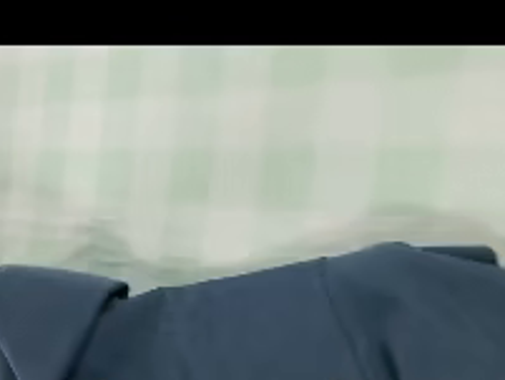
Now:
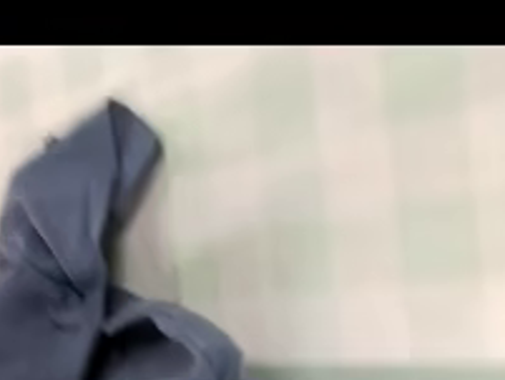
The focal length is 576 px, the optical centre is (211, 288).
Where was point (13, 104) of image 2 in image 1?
[260, 199]
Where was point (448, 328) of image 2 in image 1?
out of view
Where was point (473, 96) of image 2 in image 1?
out of view
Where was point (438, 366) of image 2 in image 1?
out of view
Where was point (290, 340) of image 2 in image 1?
out of view
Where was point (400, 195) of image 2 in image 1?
out of view
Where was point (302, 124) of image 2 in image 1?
out of view
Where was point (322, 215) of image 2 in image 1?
out of view
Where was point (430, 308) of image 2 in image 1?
out of view
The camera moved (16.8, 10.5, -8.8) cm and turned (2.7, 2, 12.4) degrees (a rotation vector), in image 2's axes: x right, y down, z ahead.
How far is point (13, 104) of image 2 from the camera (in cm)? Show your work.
Same point in image 1: (260, 199)
Lens distortion: small
Without the rotation = (260, 199) rotated by (-2.7, -2, -12.4) degrees = (223, 220)
Shift in x = 223 - 13 = 210 px
Pixels from centre = 223 - 211 = 12 px
Depth = (focal length * move right - pixels from centre * move ahead) / shift = (576 * 16.8 - 12 * (-8.8)) / 210 = (9676.8 - (-105.6)) / 210 = 9782.4 / 210 = 46.6 cm
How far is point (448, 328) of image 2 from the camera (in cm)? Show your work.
Same point in image 1: out of view, so can't triangulate
Depth by eye ~ 30.5 cm
